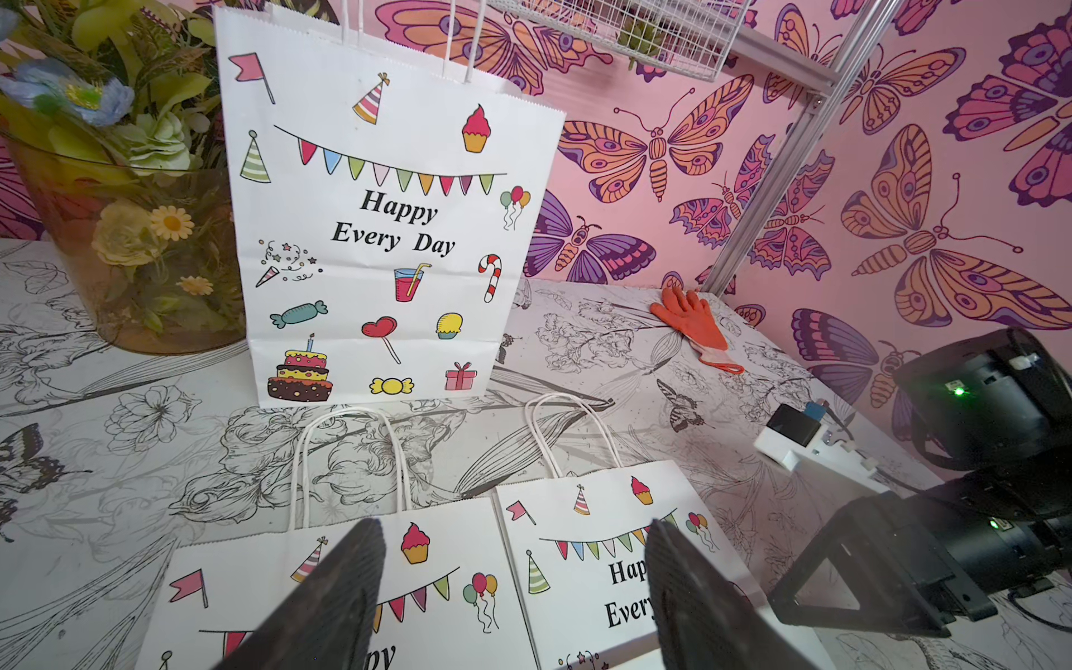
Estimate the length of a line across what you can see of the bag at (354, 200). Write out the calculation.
Physical span ≈ 20.5 cm
Opposite edges: (234, 208), (543, 189)
Span in the image = sqrt((543 - 234)^2 + (208 - 189)^2) = 310 px
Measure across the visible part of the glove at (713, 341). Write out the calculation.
Physical span ≈ 20.5 cm
Opposite edges: (662, 290), (744, 371)
Span in the image = sqrt((744 - 662)^2 + (371 - 290)^2) = 115 px
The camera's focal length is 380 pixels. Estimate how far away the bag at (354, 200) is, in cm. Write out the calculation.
Depth = focal length * physical span / span in the image = 380 * 20.5 / 310 = 25.1 cm
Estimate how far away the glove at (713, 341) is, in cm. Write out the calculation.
Depth = focal length * physical span / span in the image = 380 * 20.5 / 115 = 67.7 cm
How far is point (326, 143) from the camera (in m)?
0.228
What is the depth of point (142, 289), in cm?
30.9
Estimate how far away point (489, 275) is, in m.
0.320
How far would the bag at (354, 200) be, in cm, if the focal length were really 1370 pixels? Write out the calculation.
Depth = focal length * physical span / span in the image = 1370 * 20.5 / 310 = 90.6 cm
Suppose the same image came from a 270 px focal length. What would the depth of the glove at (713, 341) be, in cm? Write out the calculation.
Depth = focal length * physical span / span in the image = 270 * 20.5 / 115 = 48.1 cm
